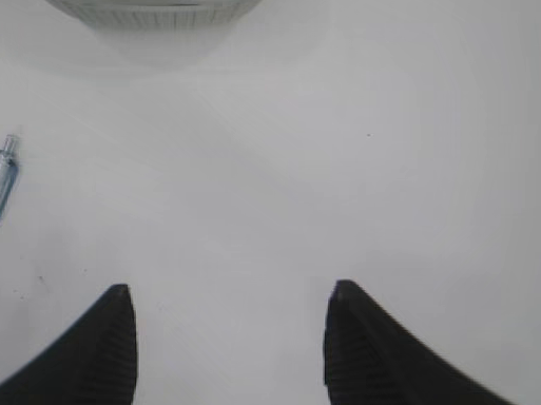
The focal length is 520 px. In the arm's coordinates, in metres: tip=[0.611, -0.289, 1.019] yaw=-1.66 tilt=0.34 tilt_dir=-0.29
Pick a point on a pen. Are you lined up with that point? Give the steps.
Pen: at (2, 176)
Going straight down, the gripper lands at: (198, 192)
Offset right in the picture ≈ -0.125 m
Offset up in the picture ≈ 0.014 m
Picture right, in the arm's axes = (cos(yaw), sin(yaw)) = (cos(-1.66), sin(-1.66)) = (-0.089, -0.996)
Picture up, in the arm's axes = (-sin(yaw), cos(yaw)) = (0.996, -0.089)
Move = offset right · picture right + offset up · picture up = -0.125 · (-0.089, -0.996) + 0.014 · (0.996, -0.089) = (0.025, 0.123) m
Goal = tip + move = (0.611, -0.289) + (0.025, 0.123) = (0.636, -0.166) m
Distance to move = √(0.025² + 0.123²) = 0.126 m
Lined up (within 0.02 m)? 0.126 ≥ 0.02, so no
